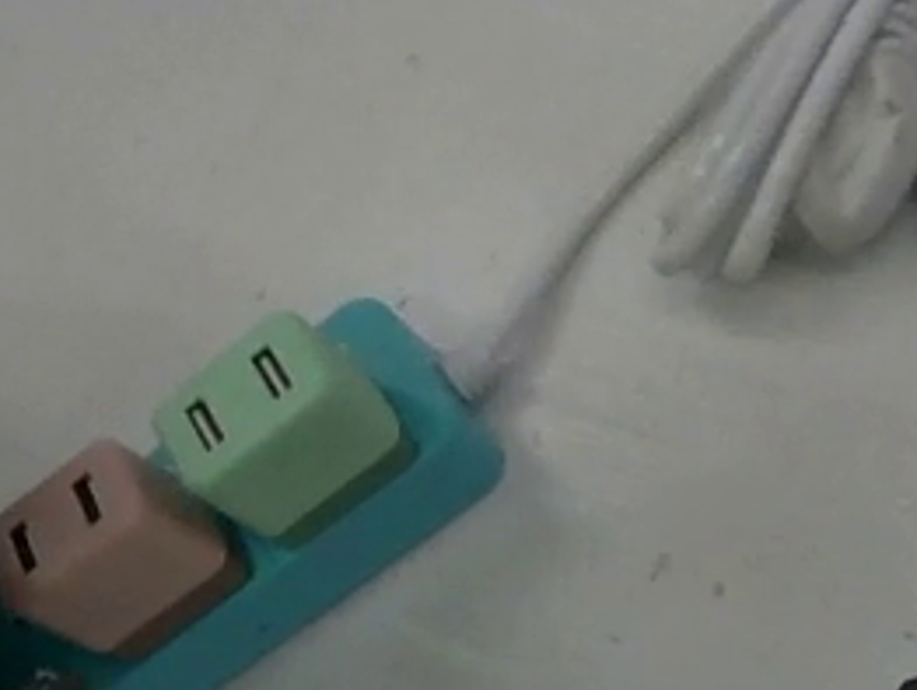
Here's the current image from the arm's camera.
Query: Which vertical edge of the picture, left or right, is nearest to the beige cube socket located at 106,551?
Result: Left.
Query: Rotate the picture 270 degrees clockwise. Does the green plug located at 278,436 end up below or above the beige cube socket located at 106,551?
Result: Above.
